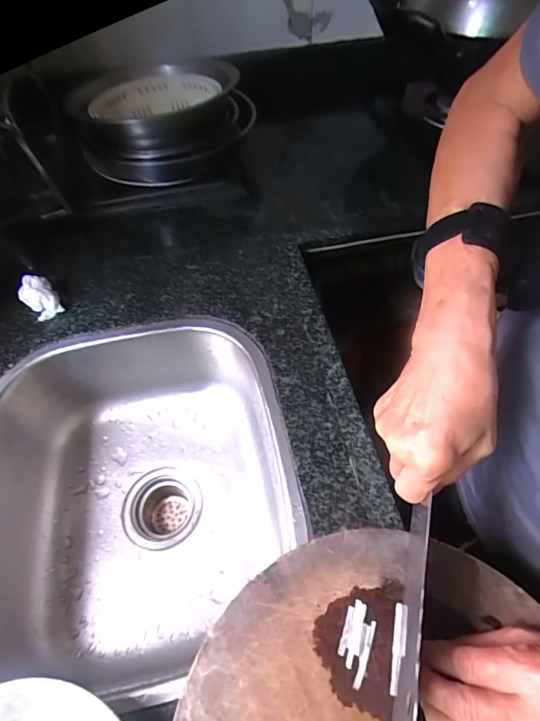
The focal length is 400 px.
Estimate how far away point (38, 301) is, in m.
0.521
